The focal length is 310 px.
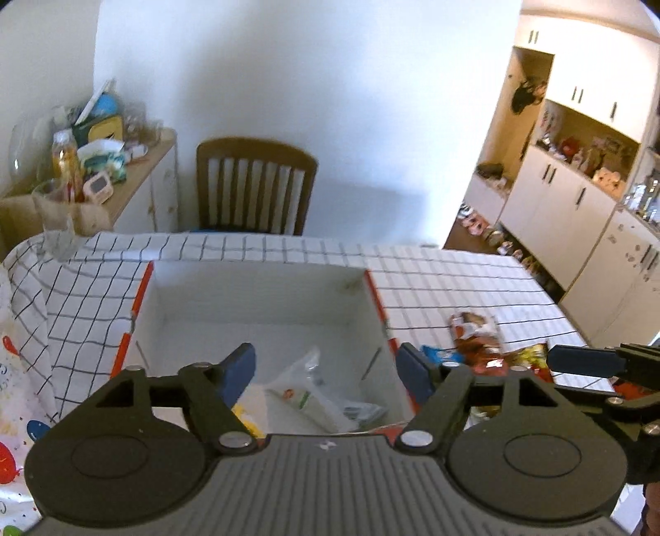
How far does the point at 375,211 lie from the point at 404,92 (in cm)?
52.8

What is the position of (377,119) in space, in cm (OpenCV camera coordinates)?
(19.0, -58.4, 104.4)

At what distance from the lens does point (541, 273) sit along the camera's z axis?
2.066 meters

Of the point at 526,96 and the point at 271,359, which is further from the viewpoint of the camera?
the point at 526,96

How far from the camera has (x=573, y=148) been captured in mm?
1803

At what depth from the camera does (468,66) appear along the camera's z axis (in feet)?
3.022

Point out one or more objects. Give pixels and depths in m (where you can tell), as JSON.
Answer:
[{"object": "yellow packet", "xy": [248, 421]}, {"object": "red cardboard box", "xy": [142, 289], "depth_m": 0.293}, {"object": "cluttered sideboard", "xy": [136, 165], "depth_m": 0.708}, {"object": "clear-and-white packet", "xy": [314, 396]}, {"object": "patterned gift bag", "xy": [12, 371]}, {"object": "drinking glass", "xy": [54, 219]}]

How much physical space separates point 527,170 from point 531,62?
1257 mm

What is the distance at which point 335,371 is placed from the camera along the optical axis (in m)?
0.381

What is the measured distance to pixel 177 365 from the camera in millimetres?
339

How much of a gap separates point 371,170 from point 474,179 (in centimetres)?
210.3

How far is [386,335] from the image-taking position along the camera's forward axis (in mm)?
320

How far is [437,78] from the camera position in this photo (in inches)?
37.49

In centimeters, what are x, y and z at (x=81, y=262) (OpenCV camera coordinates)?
(-43.3, -2.3, 41.8)

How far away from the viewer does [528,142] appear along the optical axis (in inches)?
79.53

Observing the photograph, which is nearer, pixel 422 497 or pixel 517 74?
pixel 422 497

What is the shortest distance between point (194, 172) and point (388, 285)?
2.906 feet

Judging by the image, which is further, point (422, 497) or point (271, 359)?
point (271, 359)
